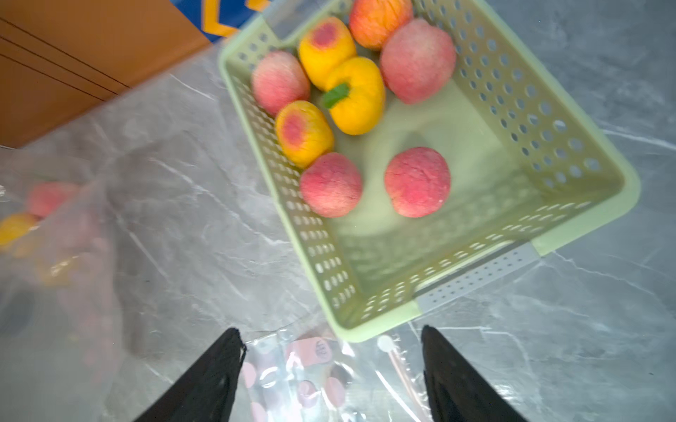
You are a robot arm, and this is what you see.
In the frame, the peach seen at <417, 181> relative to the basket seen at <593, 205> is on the left.
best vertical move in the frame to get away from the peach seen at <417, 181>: down
